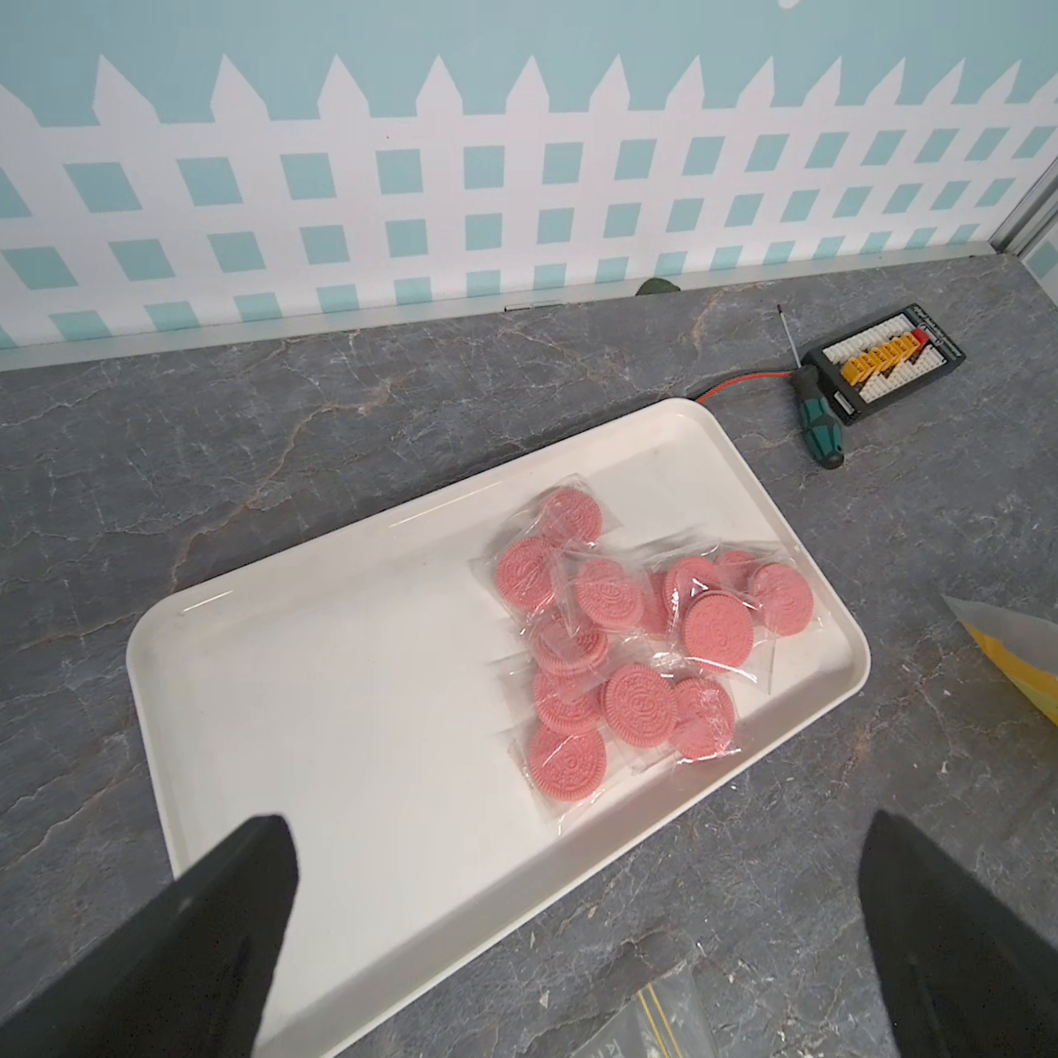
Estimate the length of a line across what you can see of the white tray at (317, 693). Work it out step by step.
Physical size ≈ 23.1 cm
Edges: (341, 530), (583, 880)
Apparent size = sqrt((583 - 341)^2 + (880 - 530)^2) = 426 px
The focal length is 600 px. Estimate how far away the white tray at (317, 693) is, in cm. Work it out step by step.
Distance from the camera = focal length * physical size / apparent size = 600 * 23.1 / 426 = 32.5 cm
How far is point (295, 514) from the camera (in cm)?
38.6
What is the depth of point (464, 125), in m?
0.408
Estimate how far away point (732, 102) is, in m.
0.455
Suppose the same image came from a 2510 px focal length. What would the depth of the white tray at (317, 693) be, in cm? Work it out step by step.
Distance from the camera = focal length * physical size / apparent size = 2510 * 23.1 / 426 = 136.1 cm
